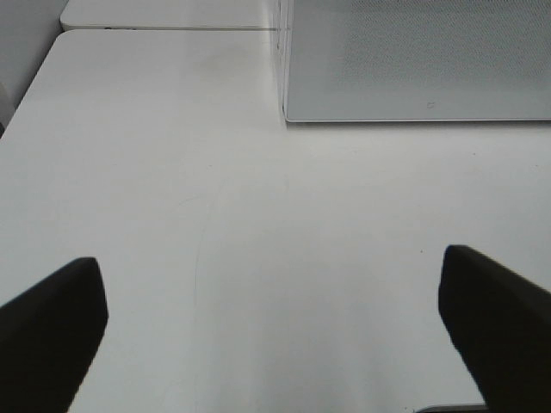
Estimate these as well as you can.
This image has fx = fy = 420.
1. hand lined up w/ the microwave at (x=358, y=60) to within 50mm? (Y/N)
N.
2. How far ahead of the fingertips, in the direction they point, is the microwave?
389mm.
